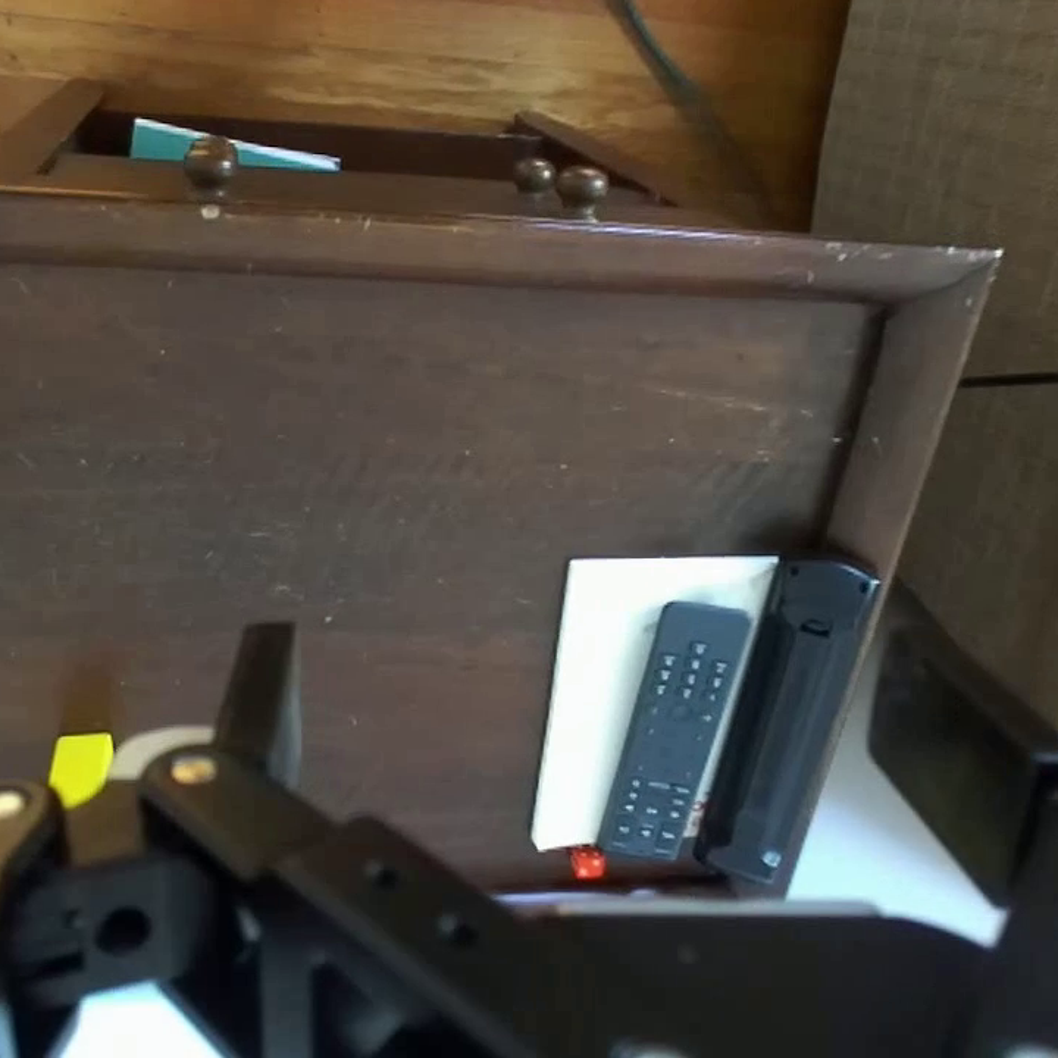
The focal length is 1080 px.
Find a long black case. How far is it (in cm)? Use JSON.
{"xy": [792, 720], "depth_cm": 53.8}
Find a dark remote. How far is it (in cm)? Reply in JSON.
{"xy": [676, 733], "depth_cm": 55.5}
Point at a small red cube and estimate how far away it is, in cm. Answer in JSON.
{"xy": [588, 864], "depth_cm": 60.4}
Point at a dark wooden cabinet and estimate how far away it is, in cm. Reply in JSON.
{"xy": [341, 487], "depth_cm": 49.9}
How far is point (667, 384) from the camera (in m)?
0.488
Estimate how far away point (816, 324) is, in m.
0.481
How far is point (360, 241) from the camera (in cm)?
44.0
